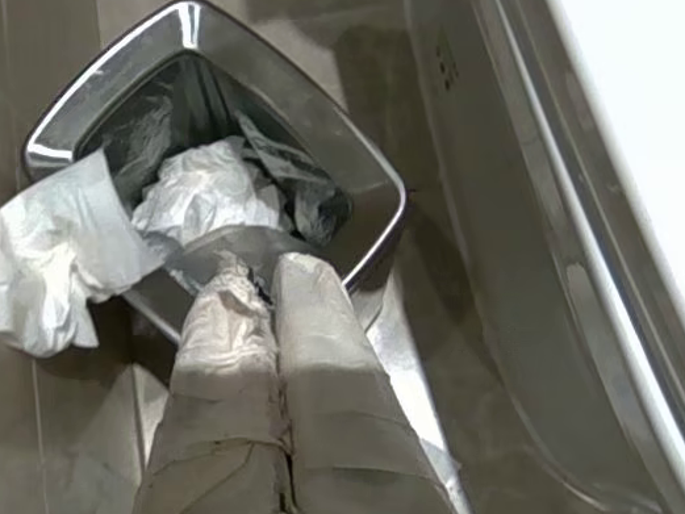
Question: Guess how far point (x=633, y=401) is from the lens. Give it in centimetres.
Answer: 40.0 cm or so.

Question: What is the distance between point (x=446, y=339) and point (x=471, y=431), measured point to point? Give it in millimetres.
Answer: It's about 86 mm.

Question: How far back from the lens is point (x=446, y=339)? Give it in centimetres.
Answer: It's about 81.1 cm away.

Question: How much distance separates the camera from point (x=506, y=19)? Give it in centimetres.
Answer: Its depth is about 41.1 cm.

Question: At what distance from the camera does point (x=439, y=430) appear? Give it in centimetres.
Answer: It's 78.8 cm away.

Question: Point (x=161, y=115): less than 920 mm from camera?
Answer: yes

